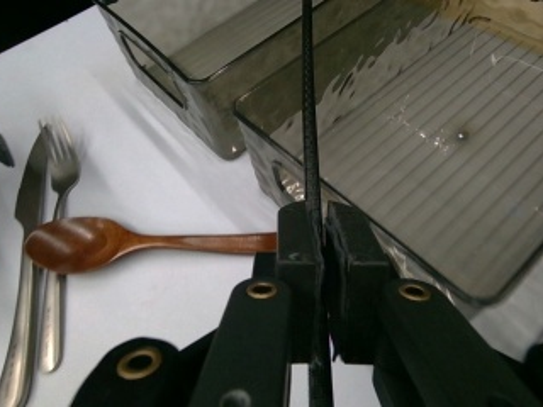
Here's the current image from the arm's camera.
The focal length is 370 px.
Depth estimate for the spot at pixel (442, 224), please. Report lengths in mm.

223 millimetres

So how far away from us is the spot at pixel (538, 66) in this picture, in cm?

27.5 centimetres

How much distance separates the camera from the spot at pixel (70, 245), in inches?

9.4 inches

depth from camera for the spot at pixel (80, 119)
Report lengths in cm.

33.0 centimetres

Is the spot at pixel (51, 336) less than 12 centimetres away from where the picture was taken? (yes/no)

no

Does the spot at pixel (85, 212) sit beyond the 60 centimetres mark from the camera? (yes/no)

no

